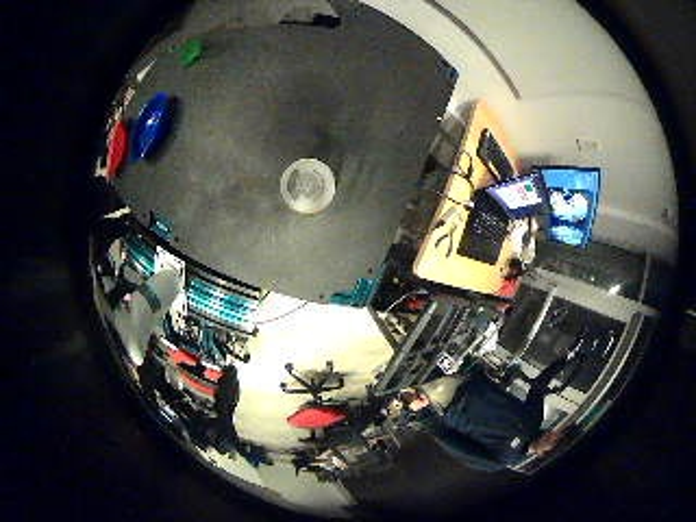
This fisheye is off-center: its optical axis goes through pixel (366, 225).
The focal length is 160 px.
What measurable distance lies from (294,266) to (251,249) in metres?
0.098

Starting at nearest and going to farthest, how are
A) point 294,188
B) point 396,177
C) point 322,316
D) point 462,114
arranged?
1. point 294,188
2. point 396,177
3. point 462,114
4. point 322,316

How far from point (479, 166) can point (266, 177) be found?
0.659 metres

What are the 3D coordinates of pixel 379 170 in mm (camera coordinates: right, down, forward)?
(-5, -124, 376)

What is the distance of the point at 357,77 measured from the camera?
1.033 feet

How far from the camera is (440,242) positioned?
49.4cm

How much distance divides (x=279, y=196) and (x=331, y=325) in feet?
5.050

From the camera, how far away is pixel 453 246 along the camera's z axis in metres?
0.535

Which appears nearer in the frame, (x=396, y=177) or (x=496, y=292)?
(x=396, y=177)

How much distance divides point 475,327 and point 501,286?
322 millimetres

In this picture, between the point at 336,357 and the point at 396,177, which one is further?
the point at 336,357

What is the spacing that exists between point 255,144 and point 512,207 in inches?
33.92

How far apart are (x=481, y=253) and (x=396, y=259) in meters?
0.610

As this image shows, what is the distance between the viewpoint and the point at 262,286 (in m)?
0.290

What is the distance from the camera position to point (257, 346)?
1046 mm

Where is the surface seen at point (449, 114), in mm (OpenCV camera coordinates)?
(336, -549, 694)

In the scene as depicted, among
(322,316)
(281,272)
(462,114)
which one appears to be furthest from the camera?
(322,316)

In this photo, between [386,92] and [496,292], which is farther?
[496,292]

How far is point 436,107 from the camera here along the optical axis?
16.74 inches

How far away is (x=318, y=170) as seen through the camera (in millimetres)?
111

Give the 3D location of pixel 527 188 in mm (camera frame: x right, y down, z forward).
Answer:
(486, -120, 427)

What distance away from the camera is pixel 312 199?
0.371 ft

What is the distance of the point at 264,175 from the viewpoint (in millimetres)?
269
